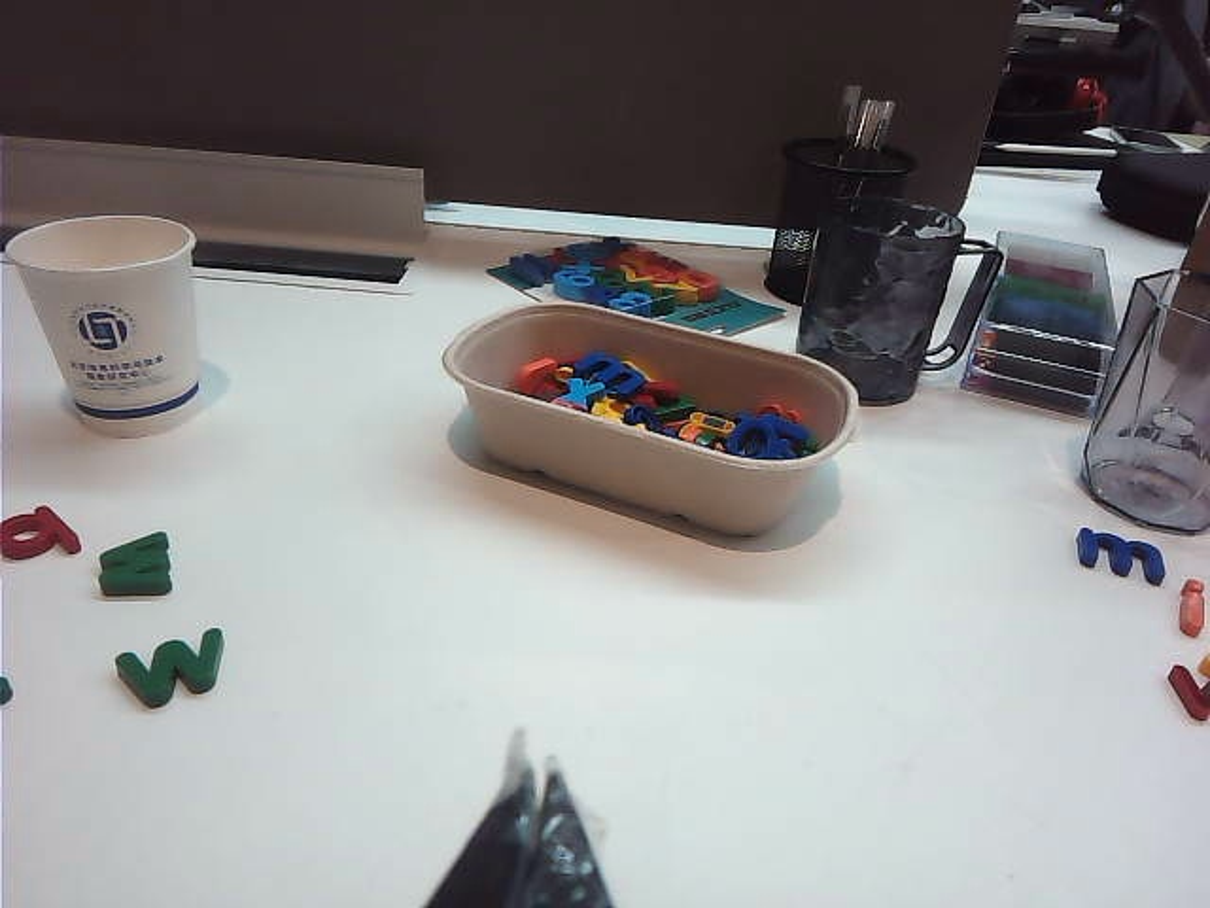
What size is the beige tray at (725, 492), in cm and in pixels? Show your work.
Physical size ≈ 16.9 cm
Edge pixels: (445, 367), (825, 460)
Size in the image = √((825 - 445)² + (460 - 367)²) = 391 px
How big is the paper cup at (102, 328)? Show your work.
Physical size ≈ 10.2 cm
Edge pixels: (99, 216), (106, 433)
Size in the image = √((106 - 99)² + (433 - 216)²) = 217 px
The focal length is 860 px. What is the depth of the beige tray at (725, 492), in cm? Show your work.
Depth = focal length · physical size / size in the image = 860 · 16.9 / 391 = 37.2 cm
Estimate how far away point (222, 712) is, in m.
0.274
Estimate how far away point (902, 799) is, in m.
0.264
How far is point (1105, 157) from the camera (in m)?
1.054
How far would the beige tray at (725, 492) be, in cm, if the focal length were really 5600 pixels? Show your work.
Depth = focal length · physical size / size in the image = 5600 · 16.9 / 391 = 242.0 cm
